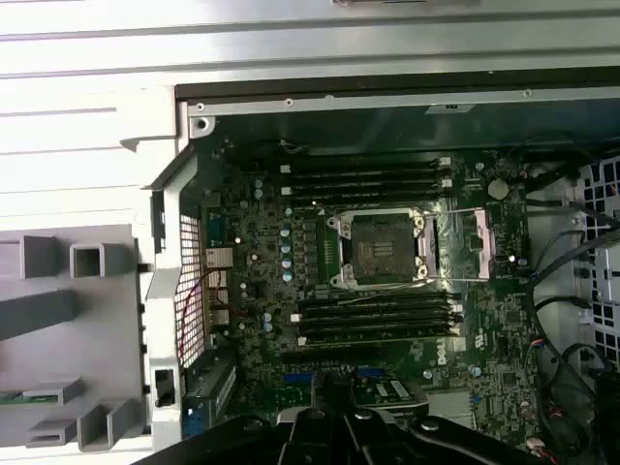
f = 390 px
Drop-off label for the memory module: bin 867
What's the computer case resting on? A pale, slatted surface
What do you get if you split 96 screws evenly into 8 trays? Each tray gets 12 screws.
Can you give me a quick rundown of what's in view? The camera looks down into an open computer chassis holding a green motherboard with a metal-framed CPU socket and banks of dark memory slots on either side of it. Cables run along the right side, and a grey plastic panel with molded blocks sits at the left. The dark gripper pokes in from the bottom.
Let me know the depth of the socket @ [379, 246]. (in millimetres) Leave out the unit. 362
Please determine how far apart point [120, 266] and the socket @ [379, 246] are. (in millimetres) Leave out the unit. 245
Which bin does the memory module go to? Bin 867
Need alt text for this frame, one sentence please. An open computer case seen from above, with a green motherboard inside and a dark gripper at the bottom edge.
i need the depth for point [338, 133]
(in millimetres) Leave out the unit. 288
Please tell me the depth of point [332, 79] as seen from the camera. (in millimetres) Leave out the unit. 215
